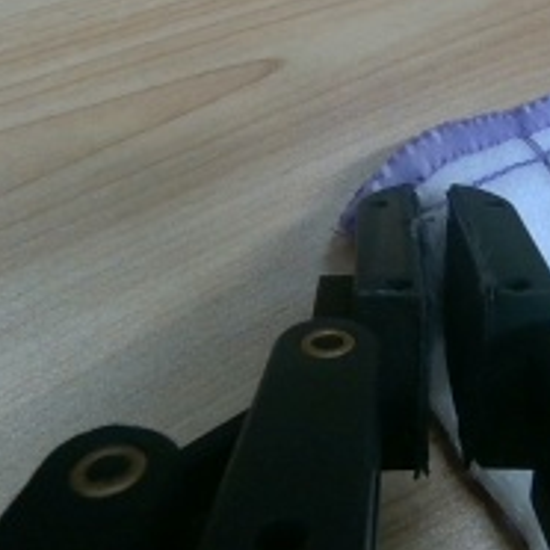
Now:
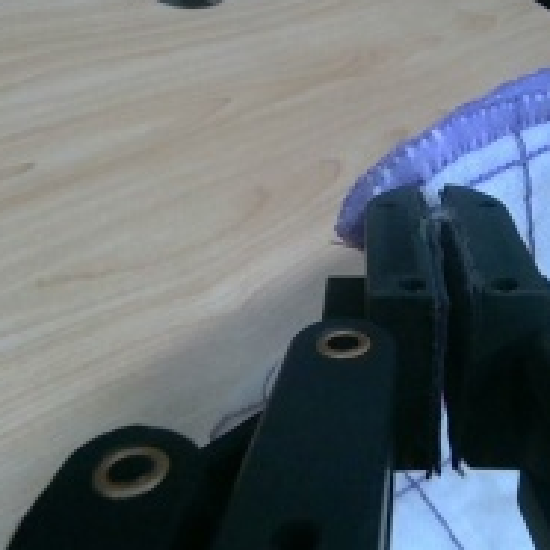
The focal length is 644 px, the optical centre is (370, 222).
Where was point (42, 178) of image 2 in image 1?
[301, 100]
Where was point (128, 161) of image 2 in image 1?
[457, 70]
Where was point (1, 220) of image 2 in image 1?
[227, 198]
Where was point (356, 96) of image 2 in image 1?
out of view
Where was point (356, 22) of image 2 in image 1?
out of view
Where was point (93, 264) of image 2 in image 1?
hidden
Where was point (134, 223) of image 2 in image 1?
hidden
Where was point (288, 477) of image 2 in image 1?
on the gripper
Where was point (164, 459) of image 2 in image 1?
on the gripper
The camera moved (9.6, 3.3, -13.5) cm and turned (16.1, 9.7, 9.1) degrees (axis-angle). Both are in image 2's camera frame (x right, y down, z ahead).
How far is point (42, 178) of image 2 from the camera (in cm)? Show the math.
Match in image 1: (301, 100)
Lens distortion: small
Without the rotation = (301, 100) rotated by (-16.1, -9.7, -9.1) degrees = (184, 303)
Parallax in x = 184 − 42 = 142 px
Pixels from centre = 184 − 370 = -186 px
Depth = (focal length × move right − pixels from centre × move ahead) ÷ parallax = (644 × 9.6 − (-186) × (-13.5)) ÷ 142 = (6182.4 − 2511) ÷ 142 = 3671.4 ÷ 142 = 25.9 cm
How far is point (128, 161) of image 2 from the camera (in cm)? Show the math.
Match in image 1: (457, 70)
Lens distortion: small
Without the rotation = (457, 70) rotated by (-16.1, -9.7, -9.1) degrees = (336, 251)
Parallax in x = 336 − 128 = 208 px
Pixels from centre = 336 − 370 = -34 px
Depth = (focal length × move right − pixels from centre × move ahead) ÷ parallax = (644 × 9.6 − (-34) × (-13.5)) ÷ 208 = (6182.4 − 459) ÷ 208 = 5723.4 ÷ 208 = 27.5 cm
